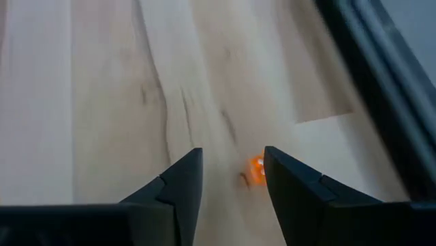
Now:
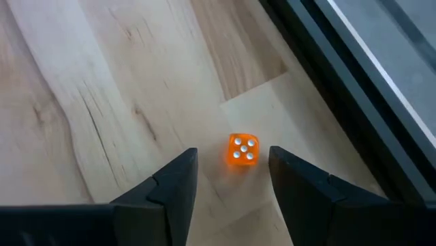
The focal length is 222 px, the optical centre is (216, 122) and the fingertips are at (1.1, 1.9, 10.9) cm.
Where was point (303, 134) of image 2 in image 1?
[360, 167]
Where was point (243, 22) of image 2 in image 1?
[321, 64]
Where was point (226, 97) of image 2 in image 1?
[299, 120]
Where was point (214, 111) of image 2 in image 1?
[287, 129]
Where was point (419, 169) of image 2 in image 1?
out of view
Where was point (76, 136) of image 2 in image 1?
[170, 118]
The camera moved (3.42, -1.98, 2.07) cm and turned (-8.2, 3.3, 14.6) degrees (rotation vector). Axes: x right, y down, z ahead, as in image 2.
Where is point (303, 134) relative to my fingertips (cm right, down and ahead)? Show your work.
Match in image 1: (360, 167)
Lens distortion: small
Without the rotation = (360, 167) rotated by (8.2, -3.3, -14.6) degrees = (344, 100)
Parallax in x = 344 - 303 = 41 px
Pixels from centre = 344 - 216 = 128 px
Depth = (focal length * move right - pixels from centre * move ahead) / parallax = (222 * 3.42 - 128 * 2.07) / 41 = (759.24 - 264.96) / 41 = 494.28 / 41 = 12.1 cm
Right of the camera = (x - centre x) * depth / focal length = (303 - 216) * 12.1 / 222 = 4.7 cm
Down from the camera = (y - centre y) * depth / focal length = (134 - 122) * 12.1 / 222 = 0.7 cm
From the fingertips = (right, down, depth) - fingertips = (4.7, 0.7, 12.1) - (1.1, 1.9, 10.9) = (3.6, -1.2, 1.2) cm
Between the fingers? maybe
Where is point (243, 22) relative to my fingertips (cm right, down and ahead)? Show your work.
Match in image 1: (321, 64)
Lens distortion: small
Without the rotation = (321, 64) rotated by (8.2, -3.3, -14.6) degrees = (289, 6)
Parallax in x = 289 - 243 = 46 px
Pixels from centre = 289 - 216 = 73 px
Depth = (focal length * move right - pixels from centre * move ahead) / parallax = (222 * 3.42 - 73 * 2.07) / 46 = (759.24 - 151.11) / 46 = 608.13 / 46 = 13.2 cm
Right of the camera = (x - centre x) * depth / focal length = (243 - 216) * 13.2 / 222 = 1.6 cm
Down from the camera = (y - centre y) * depth / focal length = (22 - 122) * 13.2 / 222 = -5.9 cm
From the fingertips = (right, down, depth) - fingertips = (1.6, -5.9, 13.2) - (1.1, 1.9, 10.9) = (0.5, -7.8, 2.3) cm
Between the fingers? no
